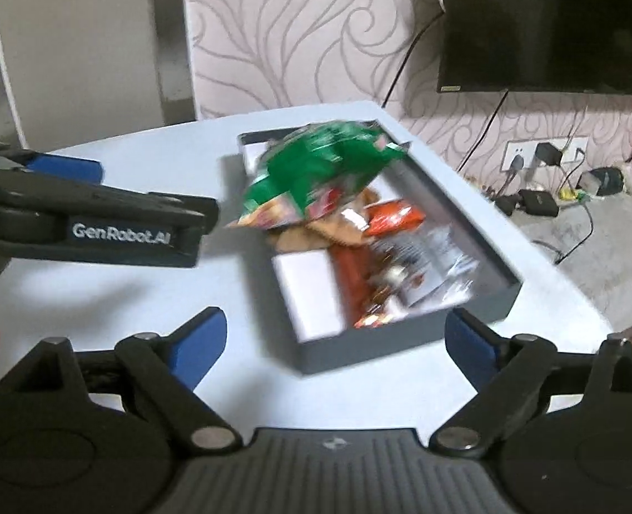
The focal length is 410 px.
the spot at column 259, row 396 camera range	262 mm
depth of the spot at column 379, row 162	278 mm
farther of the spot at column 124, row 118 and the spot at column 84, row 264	the spot at column 124, row 118
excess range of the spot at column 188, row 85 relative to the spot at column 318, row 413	354 mm
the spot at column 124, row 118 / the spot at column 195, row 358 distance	639 mm
